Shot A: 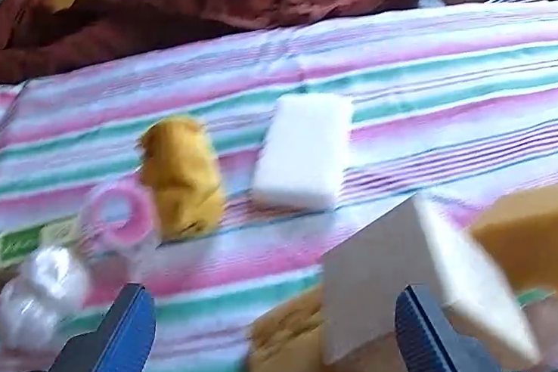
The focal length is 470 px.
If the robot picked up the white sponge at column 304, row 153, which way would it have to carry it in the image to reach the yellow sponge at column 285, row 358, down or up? Down.
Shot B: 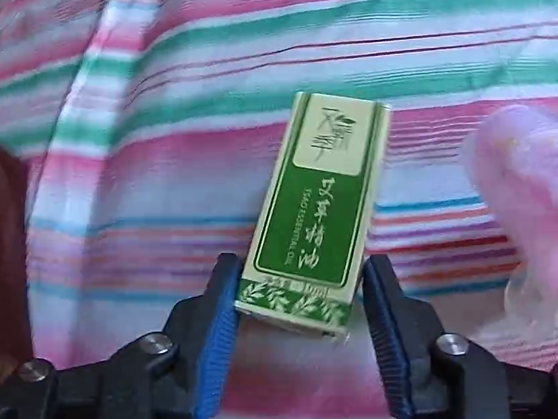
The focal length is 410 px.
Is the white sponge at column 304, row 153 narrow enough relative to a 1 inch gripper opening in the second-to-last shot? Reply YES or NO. NO.
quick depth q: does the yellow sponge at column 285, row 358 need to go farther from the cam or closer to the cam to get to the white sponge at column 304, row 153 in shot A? Farther.
